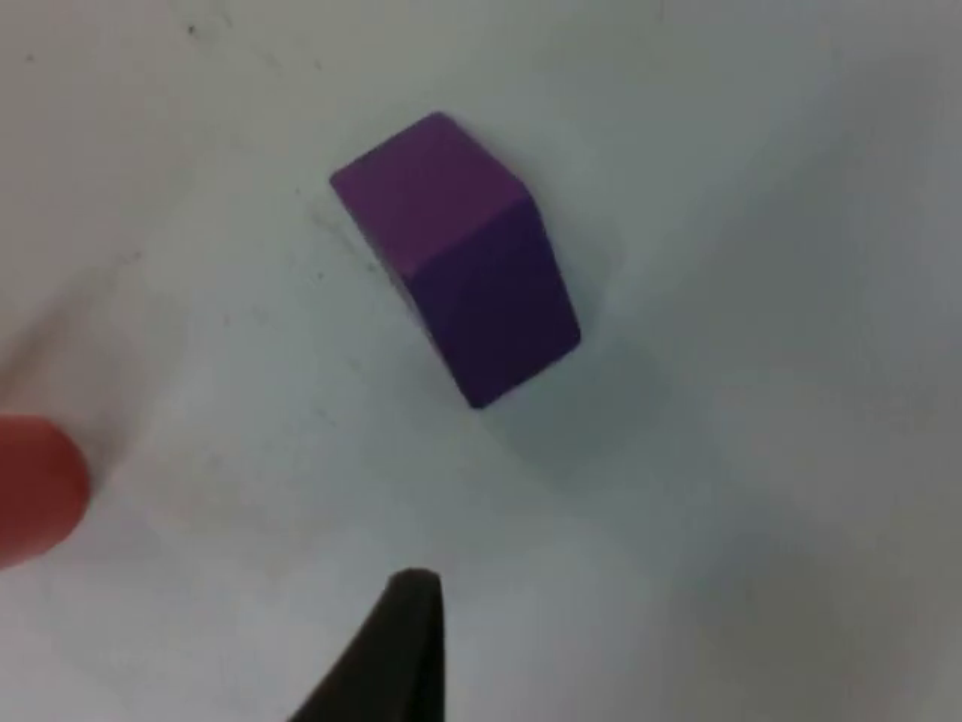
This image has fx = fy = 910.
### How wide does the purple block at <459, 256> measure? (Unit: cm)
I'd put it at 3.0 cm.

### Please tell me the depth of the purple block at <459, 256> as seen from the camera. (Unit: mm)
Estimated at 169 mm.

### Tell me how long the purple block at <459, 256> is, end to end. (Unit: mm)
Approximately 59 mm.

